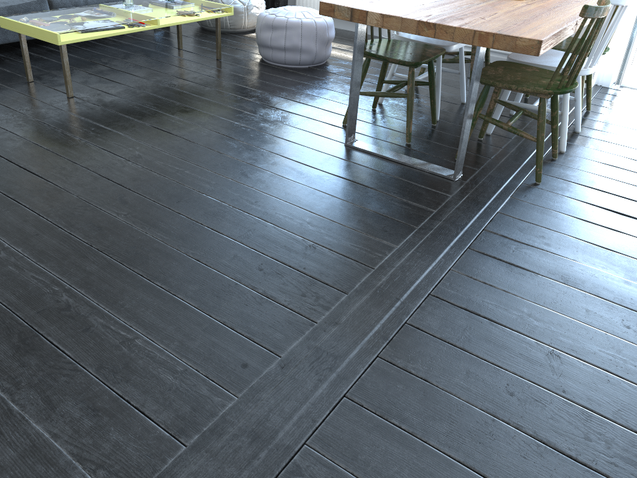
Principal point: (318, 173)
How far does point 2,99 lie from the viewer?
10.4ft

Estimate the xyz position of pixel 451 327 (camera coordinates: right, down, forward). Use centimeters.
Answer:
(41, 47, 167)

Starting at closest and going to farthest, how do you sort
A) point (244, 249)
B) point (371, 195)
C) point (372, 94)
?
1. point (244, 249)
2. point (371, 195)
3. point (372, 94)

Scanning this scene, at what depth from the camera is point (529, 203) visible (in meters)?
2.41

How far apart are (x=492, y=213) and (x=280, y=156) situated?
103 centimetres

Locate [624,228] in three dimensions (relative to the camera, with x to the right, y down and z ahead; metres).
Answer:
(1.26, 0.22, 2.26)

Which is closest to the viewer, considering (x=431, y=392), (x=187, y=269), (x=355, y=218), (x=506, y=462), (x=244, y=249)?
(x=506, y=462)

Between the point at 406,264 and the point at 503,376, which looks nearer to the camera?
the point at 503,376

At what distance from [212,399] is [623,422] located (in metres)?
1.04

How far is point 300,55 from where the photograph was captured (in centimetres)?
406

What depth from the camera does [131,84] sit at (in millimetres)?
3527

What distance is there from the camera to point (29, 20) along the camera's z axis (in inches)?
376

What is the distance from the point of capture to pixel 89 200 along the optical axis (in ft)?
7.23

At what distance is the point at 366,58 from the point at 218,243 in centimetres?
144

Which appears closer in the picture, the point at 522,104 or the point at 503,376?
the point at 503,376

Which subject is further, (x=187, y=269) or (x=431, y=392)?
(x=187, y=269)

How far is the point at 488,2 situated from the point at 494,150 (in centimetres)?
78

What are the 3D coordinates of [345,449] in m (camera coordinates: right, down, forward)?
(0.06, 0.64, 1.27)

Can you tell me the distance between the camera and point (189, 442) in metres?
1.26

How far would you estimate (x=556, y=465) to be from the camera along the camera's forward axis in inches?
49.9

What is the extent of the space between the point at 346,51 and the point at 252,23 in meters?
0.99

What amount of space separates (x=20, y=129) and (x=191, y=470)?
7.21ft

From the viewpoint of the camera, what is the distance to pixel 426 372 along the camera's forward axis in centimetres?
150
